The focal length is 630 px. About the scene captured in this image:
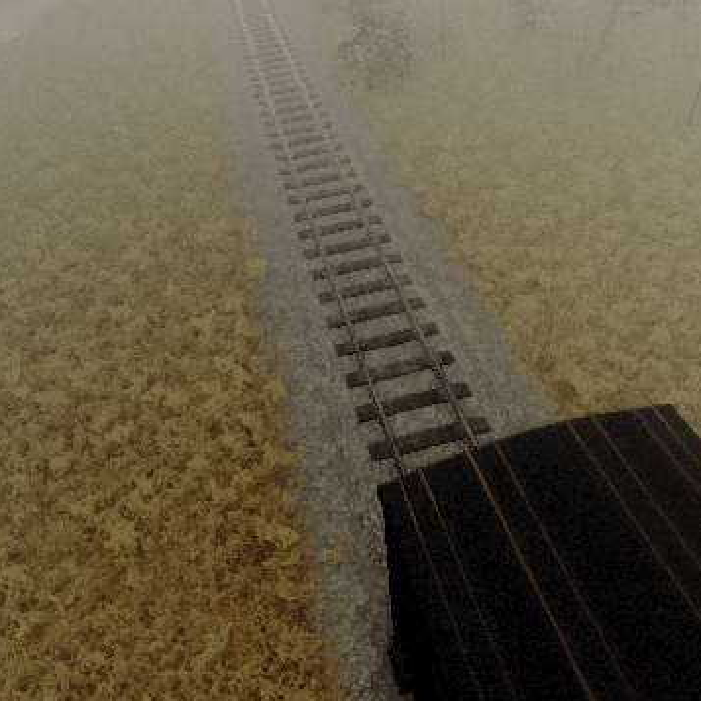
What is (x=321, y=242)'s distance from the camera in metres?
17.7

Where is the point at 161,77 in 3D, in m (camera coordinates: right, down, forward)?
(-9.22, -13.37, 29.14)

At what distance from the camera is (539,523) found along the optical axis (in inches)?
243

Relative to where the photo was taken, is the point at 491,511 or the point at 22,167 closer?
the point at 491,511

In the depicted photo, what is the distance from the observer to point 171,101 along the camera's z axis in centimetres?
2742

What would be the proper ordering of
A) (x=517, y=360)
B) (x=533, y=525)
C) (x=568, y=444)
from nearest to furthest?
(x=533, y=525) < (x=568, y=444) < (x=517, y=360)

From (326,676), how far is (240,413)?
18.7ft

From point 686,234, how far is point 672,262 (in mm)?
2168

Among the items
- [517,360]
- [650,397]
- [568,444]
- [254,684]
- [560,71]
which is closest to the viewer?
[568,444]

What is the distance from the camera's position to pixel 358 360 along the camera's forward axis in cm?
1461

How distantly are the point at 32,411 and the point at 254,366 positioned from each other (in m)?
5.34

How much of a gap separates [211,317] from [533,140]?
44.5ft

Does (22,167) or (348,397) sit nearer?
(348,397)

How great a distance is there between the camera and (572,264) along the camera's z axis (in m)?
17.4

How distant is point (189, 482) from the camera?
1324cm

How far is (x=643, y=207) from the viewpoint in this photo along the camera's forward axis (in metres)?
18.7

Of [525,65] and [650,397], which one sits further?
[525,65]

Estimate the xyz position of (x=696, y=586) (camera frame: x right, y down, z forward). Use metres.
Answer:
(2.96, 1.98, 5.73)

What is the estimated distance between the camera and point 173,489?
13063 millimetres

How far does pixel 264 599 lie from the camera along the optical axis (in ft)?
38.5

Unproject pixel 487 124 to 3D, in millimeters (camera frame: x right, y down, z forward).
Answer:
(5228, -8687, 23274)

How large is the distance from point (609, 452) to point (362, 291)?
33.6ft

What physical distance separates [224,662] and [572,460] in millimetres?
7490
